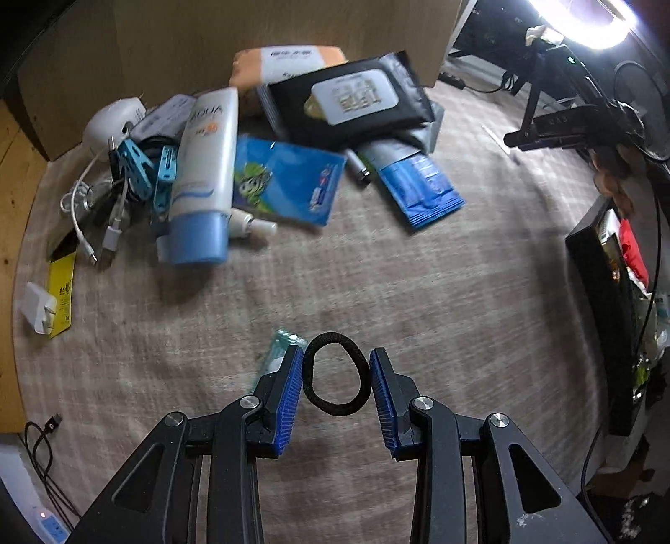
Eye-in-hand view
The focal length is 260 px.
<question>What's the distance from my viewpoint to the spot at pixel (294, 241), in cm? Digits only.</question>
<answer>18.5</answer>
<question>Could you tell me how far apart the spot at pixel (345, 417) and the spot at pixel (507, 381) really are, in cm? Digits only.</question>
<answer>14.9</answer>
<question>How far away does the spot at pixel (507, 381) sit from the point where this was shot, in cm? Digits only.</question>
<answer>18.0</answer>
<question>What is the distance between the camera and the spot at pixel (500, 307), in cm? Digits only.</question>
<answer>19.7</answer>
